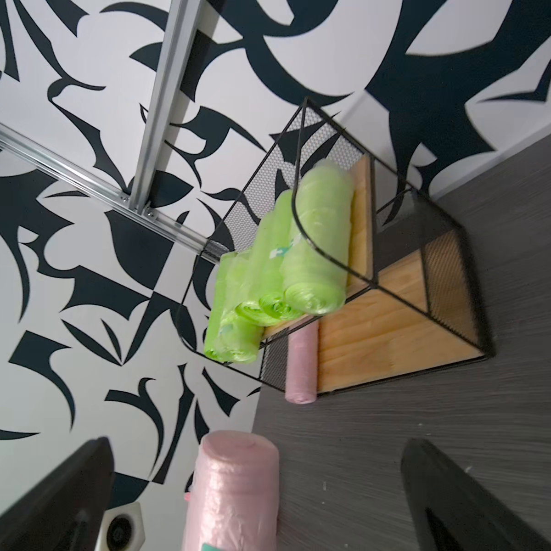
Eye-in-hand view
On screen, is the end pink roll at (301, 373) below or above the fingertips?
The end pink roll at (301, 373) appears above the fingertips in the photo.
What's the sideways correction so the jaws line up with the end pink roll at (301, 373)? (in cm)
Probably 5.7 cm right.
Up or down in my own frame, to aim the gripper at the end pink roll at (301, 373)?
In the gripper's own frame, the vertical direction toward the end pink roll at (301, 373) is down.
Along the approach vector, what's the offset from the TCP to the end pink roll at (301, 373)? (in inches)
11.8 in more.
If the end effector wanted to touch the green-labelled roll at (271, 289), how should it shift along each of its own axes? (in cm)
Move the gripper 0.6 cm right, 5.4 cm down and 19.7 cm forward.
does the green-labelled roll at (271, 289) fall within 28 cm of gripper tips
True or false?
True.
